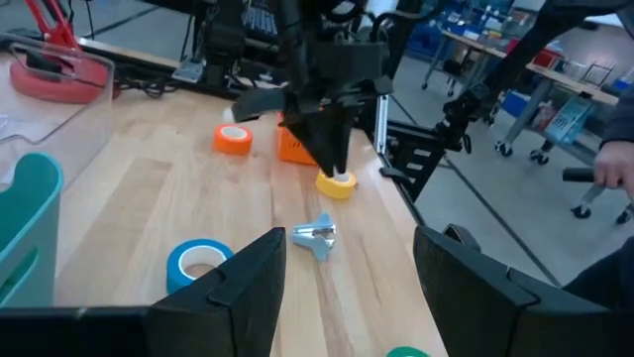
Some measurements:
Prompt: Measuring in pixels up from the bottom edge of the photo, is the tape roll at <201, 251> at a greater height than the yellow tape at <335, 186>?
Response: no

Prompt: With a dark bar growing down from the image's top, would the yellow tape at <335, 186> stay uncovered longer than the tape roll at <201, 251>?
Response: no

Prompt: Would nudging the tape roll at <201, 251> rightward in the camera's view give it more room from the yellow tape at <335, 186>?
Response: no

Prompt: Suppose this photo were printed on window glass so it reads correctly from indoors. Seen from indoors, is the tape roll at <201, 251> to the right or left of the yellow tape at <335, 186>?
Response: left

